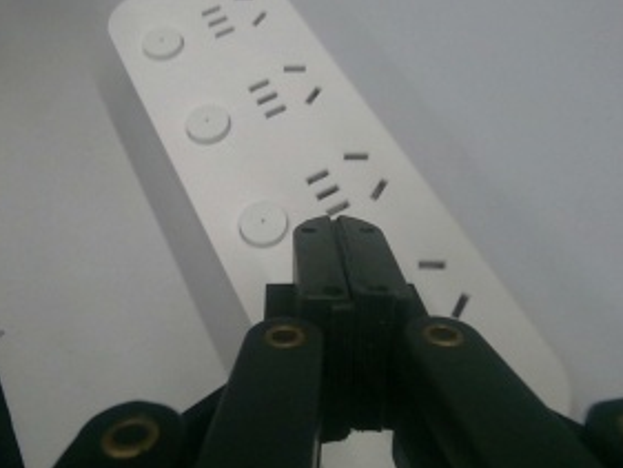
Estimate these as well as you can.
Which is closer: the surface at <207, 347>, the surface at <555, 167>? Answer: the surface at <207, 347>
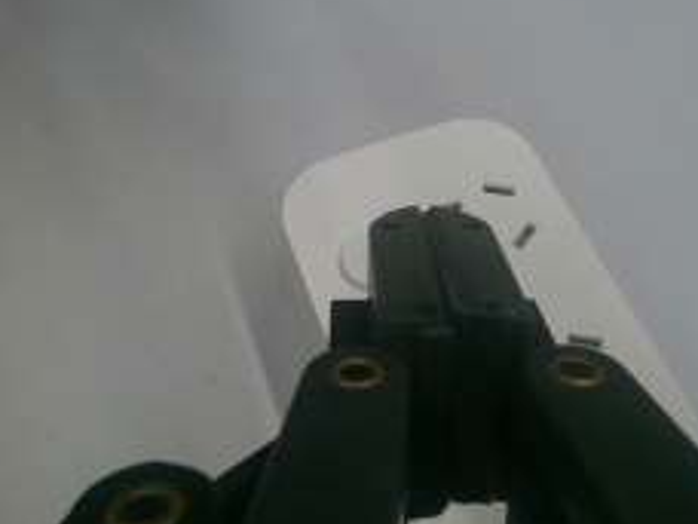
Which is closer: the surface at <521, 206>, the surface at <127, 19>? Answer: the surface at <521, 206>
